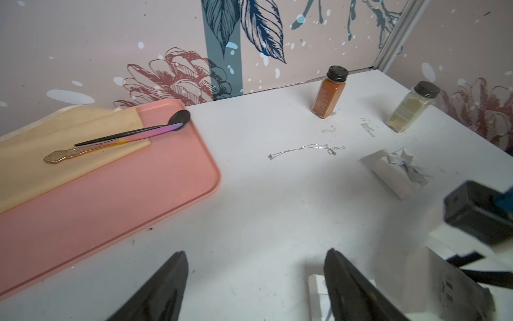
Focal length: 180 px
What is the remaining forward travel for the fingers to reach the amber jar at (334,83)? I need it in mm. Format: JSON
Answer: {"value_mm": 354}
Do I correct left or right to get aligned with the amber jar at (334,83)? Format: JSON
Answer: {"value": "right"}
